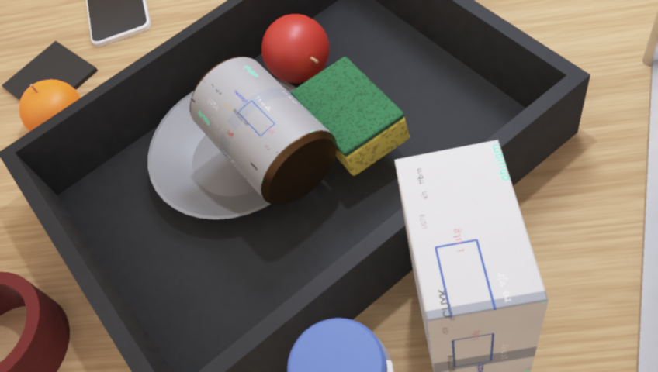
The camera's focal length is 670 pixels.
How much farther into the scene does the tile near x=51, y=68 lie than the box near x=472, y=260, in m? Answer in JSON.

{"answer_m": 0.380}

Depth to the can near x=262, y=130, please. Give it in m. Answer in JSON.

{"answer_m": 0.502}

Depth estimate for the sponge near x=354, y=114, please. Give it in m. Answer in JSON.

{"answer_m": 0.548}

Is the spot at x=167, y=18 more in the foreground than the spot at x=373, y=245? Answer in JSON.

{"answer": false}

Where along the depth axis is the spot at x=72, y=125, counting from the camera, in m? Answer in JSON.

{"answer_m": 0.601}

